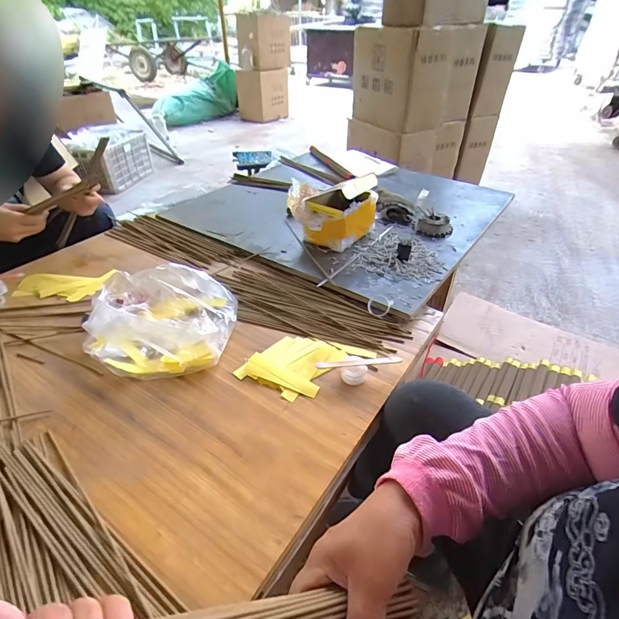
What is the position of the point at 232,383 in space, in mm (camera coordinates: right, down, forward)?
(-110, 105, 539)

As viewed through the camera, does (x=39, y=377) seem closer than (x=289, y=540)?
No

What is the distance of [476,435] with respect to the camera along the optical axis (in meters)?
0.32

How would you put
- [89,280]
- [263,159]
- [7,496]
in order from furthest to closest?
[263,159] > [89,280] > [7,496]

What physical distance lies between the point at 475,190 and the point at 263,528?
1.02 m

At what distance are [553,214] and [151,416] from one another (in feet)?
7.23

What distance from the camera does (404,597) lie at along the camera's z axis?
270 mm

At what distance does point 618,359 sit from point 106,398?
1.39 m

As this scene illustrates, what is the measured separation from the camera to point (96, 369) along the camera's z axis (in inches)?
21.92

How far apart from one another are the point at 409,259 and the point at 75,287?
2.119ft

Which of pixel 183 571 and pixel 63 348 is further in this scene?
pixel 63 348

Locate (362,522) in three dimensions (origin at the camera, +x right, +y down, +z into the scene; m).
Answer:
(0.038, 0.155, 0.278)

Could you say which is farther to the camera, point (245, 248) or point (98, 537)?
point (245, 248)

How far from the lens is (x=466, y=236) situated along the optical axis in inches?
33.68

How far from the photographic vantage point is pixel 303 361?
0.57 m

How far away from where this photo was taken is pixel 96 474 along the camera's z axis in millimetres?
428

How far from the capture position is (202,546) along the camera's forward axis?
1.231 feet

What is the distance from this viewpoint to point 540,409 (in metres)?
0.33

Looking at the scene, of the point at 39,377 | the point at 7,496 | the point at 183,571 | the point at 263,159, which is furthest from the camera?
the point at 263,159

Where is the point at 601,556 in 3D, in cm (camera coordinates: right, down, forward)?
(15.8, 13.4, 20.6)

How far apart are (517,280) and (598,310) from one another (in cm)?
28.0

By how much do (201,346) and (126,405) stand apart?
0.12m

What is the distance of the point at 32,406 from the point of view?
1.647 ft
